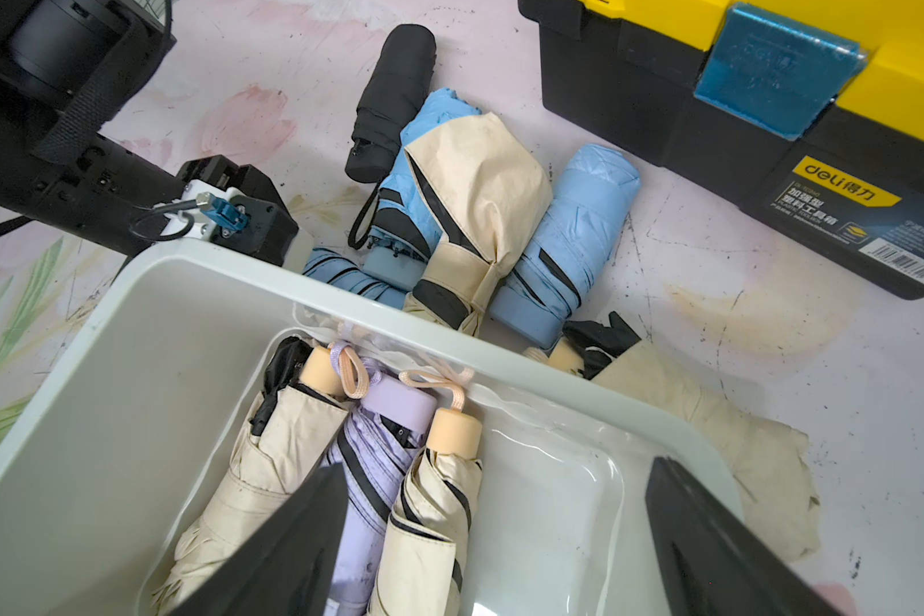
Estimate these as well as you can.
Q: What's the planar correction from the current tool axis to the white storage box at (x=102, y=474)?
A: The sideways and vertical offset from the gripper's axis to the white storage box at (x=102, y=474) is 8.2 inches left and 3.7 inches down.
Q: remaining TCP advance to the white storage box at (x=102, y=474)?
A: The axial distance from the jaws to the white storage box is 2.8 inches.
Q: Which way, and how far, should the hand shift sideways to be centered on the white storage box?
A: The horizontal offset in the image from the tool tip to the white storage box is 8.2 inches left.
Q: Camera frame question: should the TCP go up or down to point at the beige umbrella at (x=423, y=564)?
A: Pointing the TCP at the beige umbrella at (x=423, y=564) means moving it in the image down.
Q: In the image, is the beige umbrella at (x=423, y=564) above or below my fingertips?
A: The beige umbrella at (x=423, y=564) appears below the fingertips in the image.
